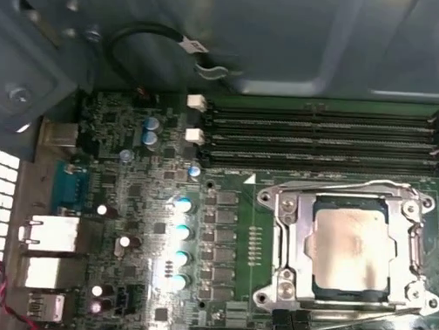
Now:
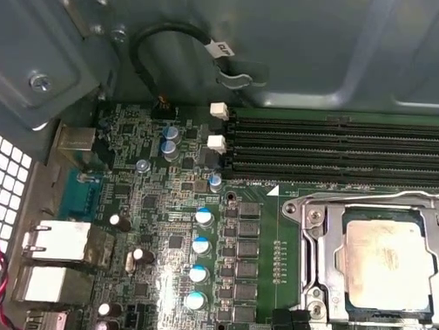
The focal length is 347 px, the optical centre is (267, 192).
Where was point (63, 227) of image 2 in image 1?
[53, 221]
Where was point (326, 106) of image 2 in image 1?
[303, 93]
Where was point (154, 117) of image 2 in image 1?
[135, 105]
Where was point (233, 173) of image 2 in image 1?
[212, 163]
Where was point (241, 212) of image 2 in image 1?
[219, 201]
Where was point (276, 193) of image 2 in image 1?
[253, 181]
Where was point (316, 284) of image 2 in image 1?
[287, 266]
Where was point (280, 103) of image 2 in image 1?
[259, 90]
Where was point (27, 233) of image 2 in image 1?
[22, 227]
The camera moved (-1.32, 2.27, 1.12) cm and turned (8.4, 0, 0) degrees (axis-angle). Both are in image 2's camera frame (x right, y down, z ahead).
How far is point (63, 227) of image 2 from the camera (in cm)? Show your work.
In image 1: (53, 221)
Lens distortion: small
Without the rotation = (53, 221) rotated by (-8.4, 0, 0) degrees = (48, 273)
Parallax in y = 273 - 227 = 46 px
Pixels from centre = 273 - 192 = 81 px
Depth = (focal length × move down - pixels from centre × move ahead) / parallax = (347 × 2.27 - 81 × 1.12) / 46 = (787.69 - 90.72) / 46 = 696.97 / 46 = 15.2 cm
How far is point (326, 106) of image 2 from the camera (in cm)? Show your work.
In image 1: (303, 93)
Lens distortion: small
Without the rotation = (303, 93) rotated by (-8.4, 0, 0) degrees = (302, 146)
Parallax in y = 146 - 106 = 40 px
Pixels from centre = 146 - 192 = -46 px
Depth = (focal length × move down - pixels from centre × move ahead) / parallax = (347 × 2.27 - (-46) × 1.12) / 40 = (787.69 - (-51.52)) / 40 = 839.21 / 40 = 21.0 cm
